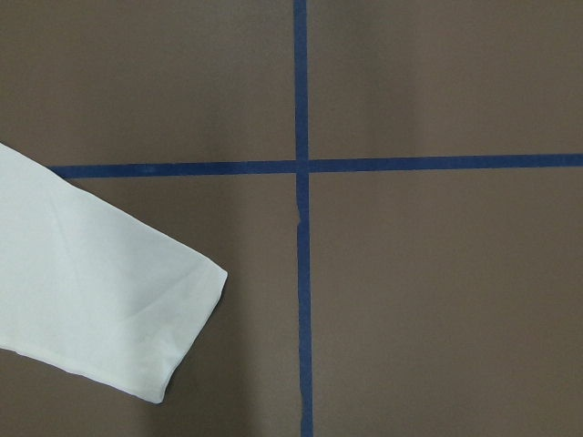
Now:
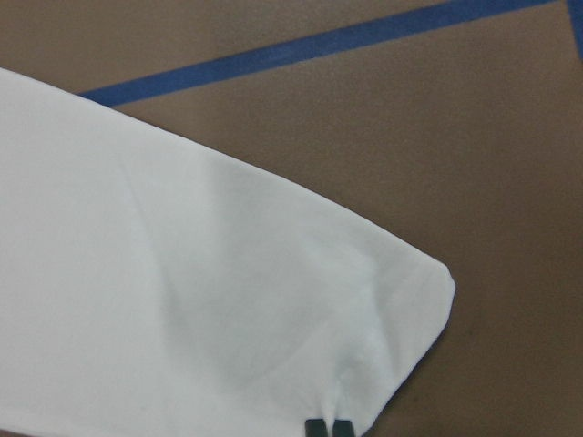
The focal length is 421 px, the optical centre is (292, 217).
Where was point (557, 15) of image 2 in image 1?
[291, 179]
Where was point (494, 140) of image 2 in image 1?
[249, 237]
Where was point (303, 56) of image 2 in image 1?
[161, 173]
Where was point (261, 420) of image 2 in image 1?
[112, 358]
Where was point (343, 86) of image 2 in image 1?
[180, 194]
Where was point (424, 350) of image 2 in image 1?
[198, 333]
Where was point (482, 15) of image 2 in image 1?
[255, 171]
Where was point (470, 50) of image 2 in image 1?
[246, 189]
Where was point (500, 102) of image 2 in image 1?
[256, 218]
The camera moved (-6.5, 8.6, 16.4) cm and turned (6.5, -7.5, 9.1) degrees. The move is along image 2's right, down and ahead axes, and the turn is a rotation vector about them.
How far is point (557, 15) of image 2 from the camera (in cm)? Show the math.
In image 1: (291, 179)
Lens distortion: small
Without the rotation = (291, 179) rotated by (-6.5, 7.5, -9.1) degrees = (344, 223)
Shift in x = 344 - 557 = -213 px
Pixels from centre = 344 - 292 = 52 px
Depth = (focal length * move right - pixels from centre * move ahead) / shift = (421 * (-6.5) - 52 * 16.4) / (-213) = (-2736.5 - 852.8) / (-213) = -3589.3 / (-213) = 16.9 cm
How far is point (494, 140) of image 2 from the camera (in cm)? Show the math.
In image 1: (249, 237)
Lens distortion: small
Without the rotation = (249, 237) rotated by (-6.5, 7.5, -9.1) degrees = (311, 287)
Shift in x = 311 - 494 = -183 px
Pixels from centre = 311 - 292 = 19 px
Depth = (focal length * move right - pixels from centre * move ahead) / shift = (421 * (-6.5) - 19 * 16.4) / (-183) = (-2736.5 - 311.6) / (-183) = -3048.1 / (-183) = 16.7 cm
